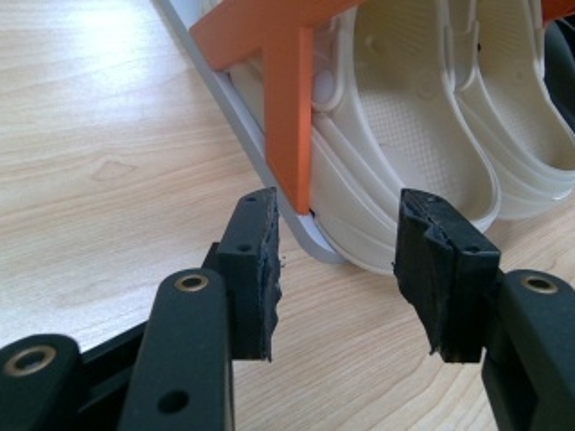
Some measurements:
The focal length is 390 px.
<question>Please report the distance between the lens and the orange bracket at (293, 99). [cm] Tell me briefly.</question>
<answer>The orange bracket at (293, 99) lies at roughly 18.2 centimeters from the camera.</answer>
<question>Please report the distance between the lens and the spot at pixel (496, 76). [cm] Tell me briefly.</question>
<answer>The spot at pixel (496, 76) lies at roughly 28.8 centimeters from the camera.</answer>
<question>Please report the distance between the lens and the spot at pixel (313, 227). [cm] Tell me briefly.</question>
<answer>The spot at pixel (313, 227) lies at roughly 20.7 centimeters from the camera.</answer>
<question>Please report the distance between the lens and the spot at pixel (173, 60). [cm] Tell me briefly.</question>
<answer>The spot at pixel (173, 60) lies at roughly 25.2 centimeters from the camera.</answer>
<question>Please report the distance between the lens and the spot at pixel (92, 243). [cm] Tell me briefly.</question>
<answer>The spot at pixel (92, 243) lies at roughly 17.6 centimeters from the camera.</answer>
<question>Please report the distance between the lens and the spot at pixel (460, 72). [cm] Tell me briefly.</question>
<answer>The spot at pixel (460, 72) lies at roughly 23.1 centimeters from the camera.</answer>
